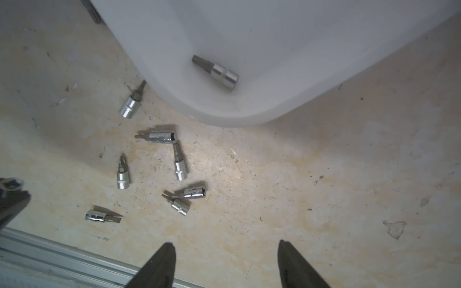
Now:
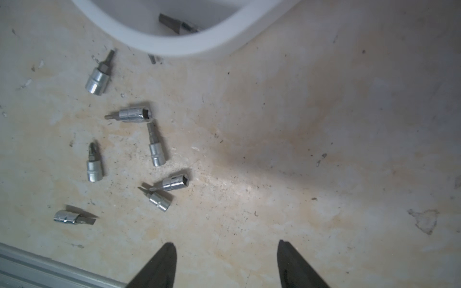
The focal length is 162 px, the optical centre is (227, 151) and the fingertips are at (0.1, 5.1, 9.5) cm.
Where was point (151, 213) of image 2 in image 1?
[171, 215]
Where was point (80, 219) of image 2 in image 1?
[108, 218]
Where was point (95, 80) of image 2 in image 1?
[128, 106]
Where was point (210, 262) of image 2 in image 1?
[219, 254]
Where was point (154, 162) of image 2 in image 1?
[178, 177]
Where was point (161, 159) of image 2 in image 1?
[184, 174]
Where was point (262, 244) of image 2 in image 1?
[264, 242]
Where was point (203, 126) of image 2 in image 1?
[222, 148]
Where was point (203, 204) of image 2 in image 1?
[217, 209]
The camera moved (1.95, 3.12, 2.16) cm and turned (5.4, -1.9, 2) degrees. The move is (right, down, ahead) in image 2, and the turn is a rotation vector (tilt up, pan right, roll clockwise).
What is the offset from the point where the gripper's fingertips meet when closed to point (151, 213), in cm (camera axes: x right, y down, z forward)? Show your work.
Same point in image 1: (171, 215)
Lens distortion: small
Corrected for the turn = (171, 215) rotated by (-5.4, 1.9, -2) degrees = (177, 234)
Shift in x = 177 - 151 = 26 px
Pixels from centre = 177 - 227 = -50 px
Depth = (focal length * move right - pixels from centre * move ahead) / shift = (162 * 1.95 - (-50) * 2.16) / 26 = (315.9 - (-108)) / 26 = 423.9 / 26 = 16.3 cm
Right of the camera ~ -7.6 cm
Down from the camera ~ 5.8 cm
From the fingertips = (right, down, depth) - fingertips = (-7.6, 5.8, 16.3) - (0.1, 5.1, 9.5) = (-7.7, 0.7, 6.8) cm
Between the fingers? no
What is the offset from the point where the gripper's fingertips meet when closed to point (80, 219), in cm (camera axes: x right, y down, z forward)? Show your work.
Same point in image 1: (108, 218)
Lens distortion: small
Corrected for the turn = (108, 218) rotated by (-5.4, 1.9, -2) degrees = (114, 239)
Shift in x = 114 - 80 = 34 px
Pixels from centre = 114 - 227 = -113 px
Depth = (focal length * move right - pixels from centre * move ahead) / shift = (162 * 1.95 - (-113) * 2.16) / 34 = (315.9 - (-244.08)) / 34 = 559.98 / 34 = 16.5 cm
Right of the camera ~ -15.0 cm
Down from the camera ~ 6.4 cm
From the fingertips = (right, down, depth) - fingertips = (-15.0, 6.4, 16.5) - (0.1, 5.1, 9.5) = (-15.1, 1.3, 7.0) cm
Between the fingers? no
